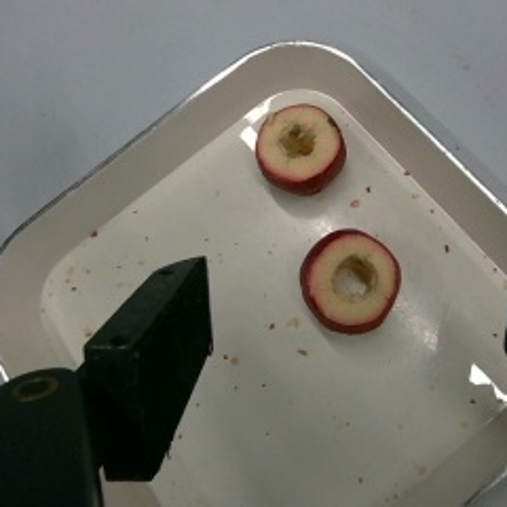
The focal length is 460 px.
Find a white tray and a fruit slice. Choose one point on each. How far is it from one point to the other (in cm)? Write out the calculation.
White tray: at (391, 417), depth ≈ 14.0 cm
Fruit slice: at (351, 267), depth ≈ 13.8 cm
Gap across the image ≈ 4.8 cm
Depth gap = 14.0 - 13.8 = 0.2 cm
Straight-line distance = sqrt(gap across the image^2 + depth gap^2) = sqrt(4.8^2 + 0.2^2) = 4.8 cm
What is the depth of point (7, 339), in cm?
14.8
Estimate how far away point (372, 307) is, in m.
0.130
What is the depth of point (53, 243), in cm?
16.2
